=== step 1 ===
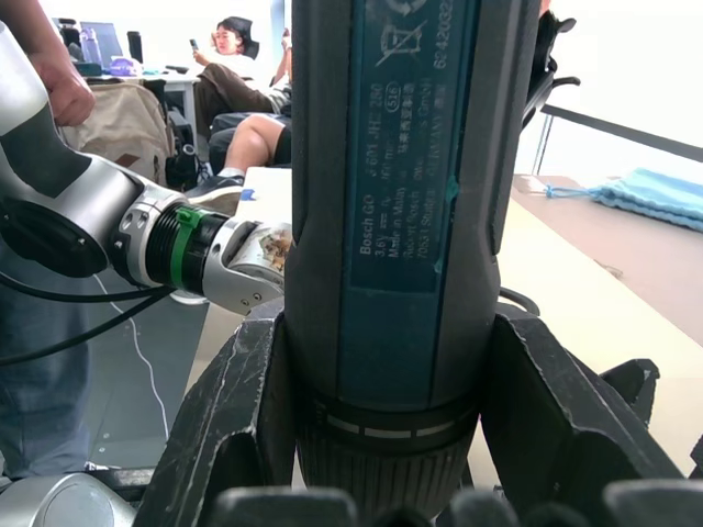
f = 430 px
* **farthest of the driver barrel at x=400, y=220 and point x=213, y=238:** Point x=213, y=238
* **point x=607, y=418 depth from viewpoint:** 0.057 m
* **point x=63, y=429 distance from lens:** 0.797 m
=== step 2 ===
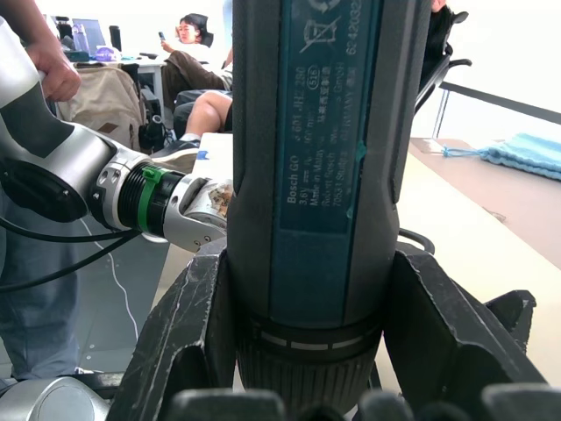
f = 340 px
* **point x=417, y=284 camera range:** 0.067 m
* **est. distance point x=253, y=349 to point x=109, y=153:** 0.252 m
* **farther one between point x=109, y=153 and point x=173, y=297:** Point x=109, y=153
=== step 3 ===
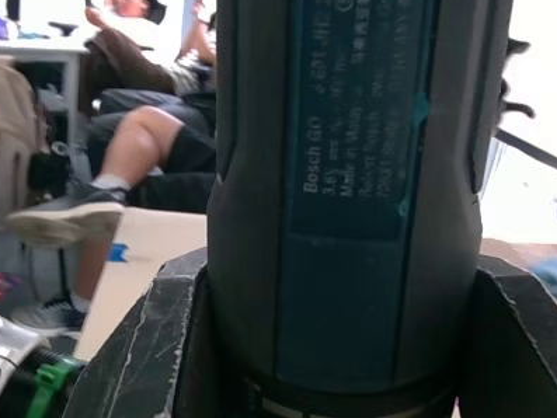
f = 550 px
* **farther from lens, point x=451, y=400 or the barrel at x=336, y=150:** Point x=451, y=400
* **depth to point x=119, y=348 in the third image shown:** 0.066 m
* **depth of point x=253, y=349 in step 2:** 0.080 m
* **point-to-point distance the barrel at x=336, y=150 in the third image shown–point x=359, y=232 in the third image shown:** 0.010 m
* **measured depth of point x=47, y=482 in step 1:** 0.329 m
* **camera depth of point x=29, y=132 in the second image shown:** 0.241 m
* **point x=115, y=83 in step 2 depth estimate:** 1.112 m
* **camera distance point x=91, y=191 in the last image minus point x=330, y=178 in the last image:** 1.156 m
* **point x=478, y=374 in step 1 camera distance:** 0.076 m
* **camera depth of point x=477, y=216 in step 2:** 0.446 m
